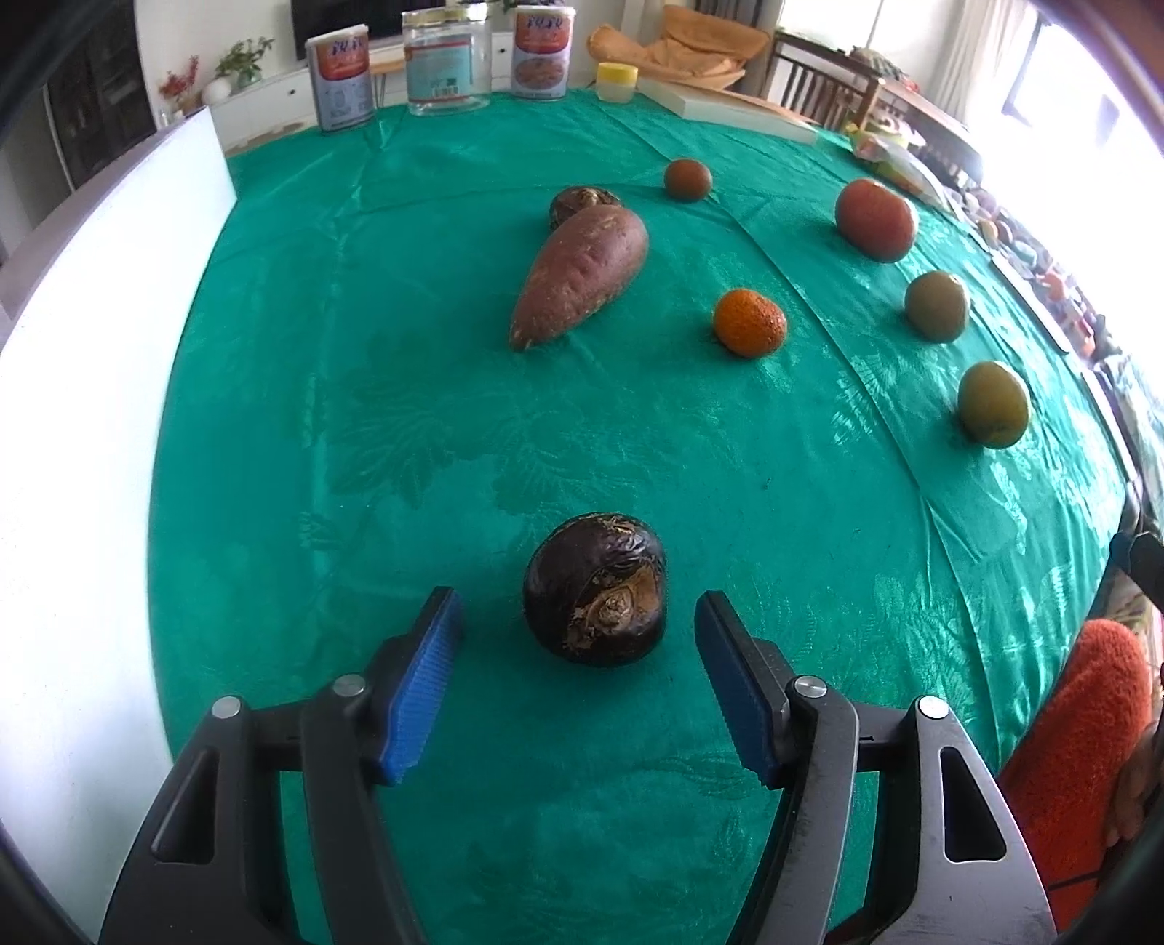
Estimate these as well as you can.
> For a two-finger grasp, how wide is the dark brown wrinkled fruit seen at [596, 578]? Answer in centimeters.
~3.4 cm
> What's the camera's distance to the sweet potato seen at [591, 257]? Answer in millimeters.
~151 mm
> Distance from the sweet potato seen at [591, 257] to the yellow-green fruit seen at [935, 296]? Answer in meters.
~0.221 m
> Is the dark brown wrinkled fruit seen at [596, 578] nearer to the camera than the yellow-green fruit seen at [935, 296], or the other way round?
the dark brown wrinkled fruit
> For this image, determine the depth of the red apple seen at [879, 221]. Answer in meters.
~0.219 m
